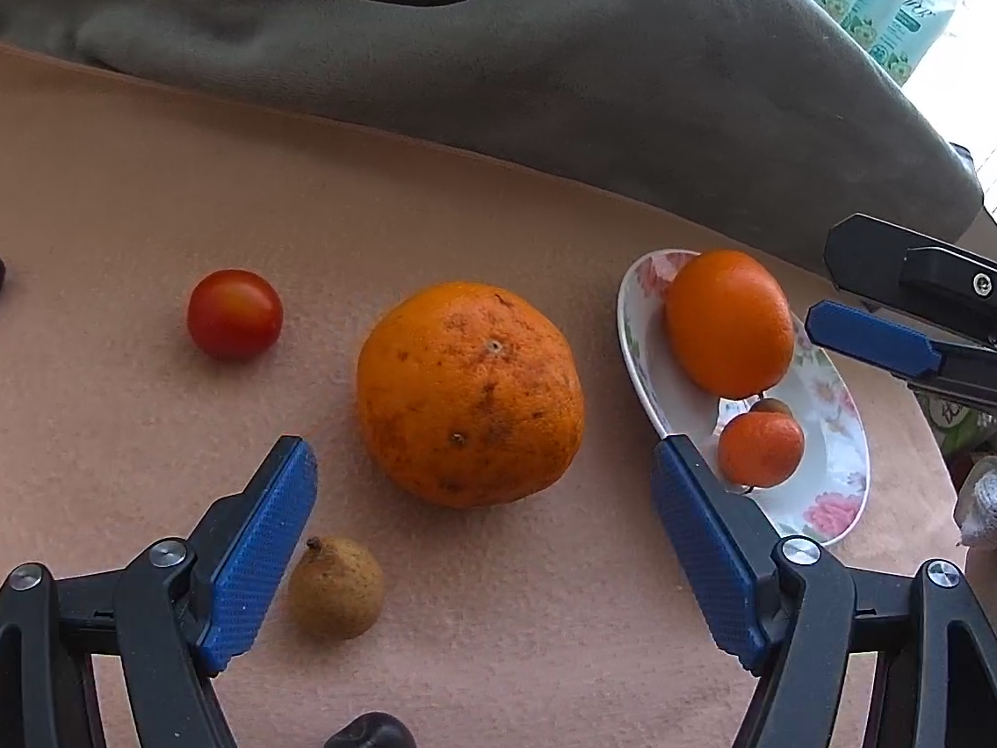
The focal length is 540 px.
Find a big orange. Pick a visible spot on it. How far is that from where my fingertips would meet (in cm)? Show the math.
Where the fingertips would meet: at (484, 440), depth ~ 13.1 cm
Big orange: at (468, 395), depth ~ 14.7 cm
Ahead = object depth - fingertip depth = 14.7 - 13.1 = 1.6 cm
Right of the fingertips ~ -0.4 cm
Down from the fingertips ~ -0.9 cm
Distance = sqrt(ahead**2 + right**2 + down**2) = sqrt(1.6**2 + (-0.4)**2 + (-0.9)**2) = 1.9 cm
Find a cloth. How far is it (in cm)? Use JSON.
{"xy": [54, 173], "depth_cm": 18.2}
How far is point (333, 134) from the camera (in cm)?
26.9
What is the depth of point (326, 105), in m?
0.25
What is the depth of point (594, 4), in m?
0.23
